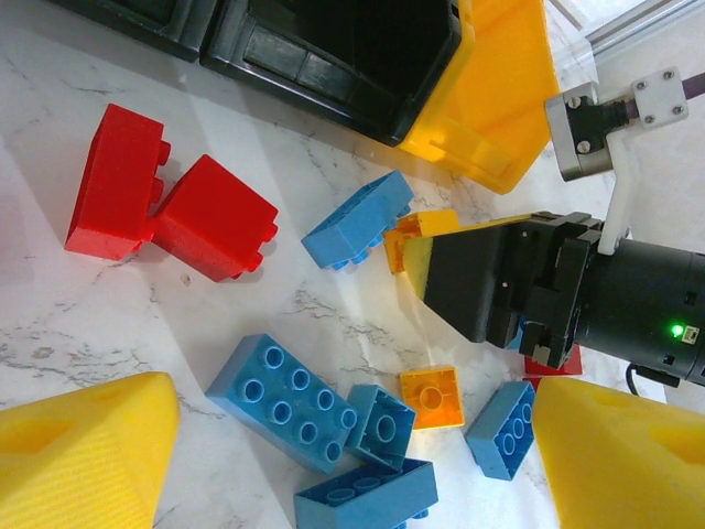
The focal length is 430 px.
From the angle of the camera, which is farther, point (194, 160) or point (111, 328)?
point (194, 160)

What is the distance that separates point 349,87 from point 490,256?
0.112m

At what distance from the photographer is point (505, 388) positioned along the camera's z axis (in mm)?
311

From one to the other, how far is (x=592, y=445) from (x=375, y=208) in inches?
6.62

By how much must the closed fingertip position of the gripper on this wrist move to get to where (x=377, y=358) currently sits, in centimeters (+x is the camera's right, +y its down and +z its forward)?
(1.4, 2.5, 15.3)

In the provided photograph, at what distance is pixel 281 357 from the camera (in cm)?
18.2

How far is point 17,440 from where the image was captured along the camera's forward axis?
0.230ft

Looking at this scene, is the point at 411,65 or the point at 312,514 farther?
the point at 411,65

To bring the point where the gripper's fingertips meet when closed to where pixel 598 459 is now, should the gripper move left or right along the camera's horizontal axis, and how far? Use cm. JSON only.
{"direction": "right", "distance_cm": 4.0}

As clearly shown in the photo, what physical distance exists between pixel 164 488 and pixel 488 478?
0.214 meters

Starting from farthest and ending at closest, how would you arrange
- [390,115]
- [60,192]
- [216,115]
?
[390,115], [216,115], [60,192]

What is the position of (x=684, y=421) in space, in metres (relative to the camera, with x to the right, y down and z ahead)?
(0.055, 0.026, 0.070)

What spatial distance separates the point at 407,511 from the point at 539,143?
0.851 ft

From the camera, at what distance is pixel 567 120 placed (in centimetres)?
19.3

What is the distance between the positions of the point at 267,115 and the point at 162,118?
0.058 meters

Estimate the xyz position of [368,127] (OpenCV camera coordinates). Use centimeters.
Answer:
(1.0, -7.5, 24.0)

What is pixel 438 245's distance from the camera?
0.707 feet

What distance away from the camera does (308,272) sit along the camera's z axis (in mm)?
230

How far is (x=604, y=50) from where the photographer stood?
0.693 m

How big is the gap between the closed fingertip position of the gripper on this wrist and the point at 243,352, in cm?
10.0

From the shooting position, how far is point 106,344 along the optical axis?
162mm

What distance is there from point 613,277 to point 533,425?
0.123 metres

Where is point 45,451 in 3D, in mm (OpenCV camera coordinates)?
(-44, 27, 62)

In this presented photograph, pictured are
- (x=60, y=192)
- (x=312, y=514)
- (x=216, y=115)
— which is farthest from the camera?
(x=216, y=115)

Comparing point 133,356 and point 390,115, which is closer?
point 133,356

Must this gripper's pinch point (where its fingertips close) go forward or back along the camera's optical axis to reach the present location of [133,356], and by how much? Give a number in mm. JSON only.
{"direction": "forward", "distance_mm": 72}

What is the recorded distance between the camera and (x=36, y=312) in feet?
0.493
